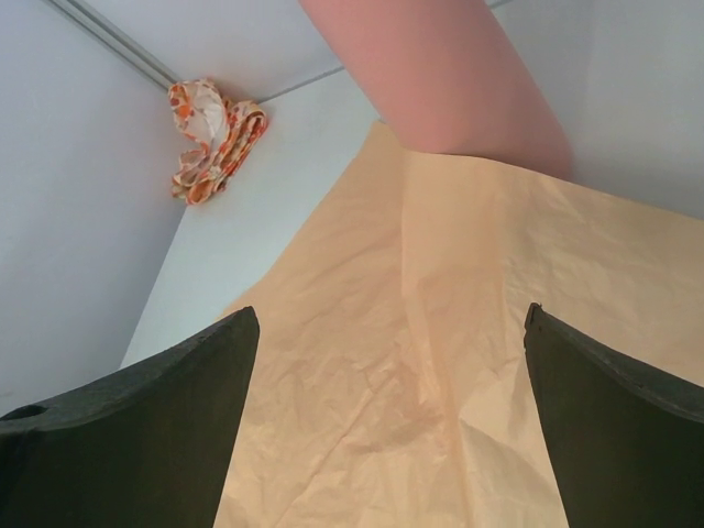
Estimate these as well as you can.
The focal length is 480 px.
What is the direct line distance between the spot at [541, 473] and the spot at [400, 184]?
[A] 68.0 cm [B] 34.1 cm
[B] 34.1 cm

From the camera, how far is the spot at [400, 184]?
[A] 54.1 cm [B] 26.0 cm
[A] 54.1 cm

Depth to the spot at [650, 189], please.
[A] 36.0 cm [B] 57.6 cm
[A] 36.0 cm

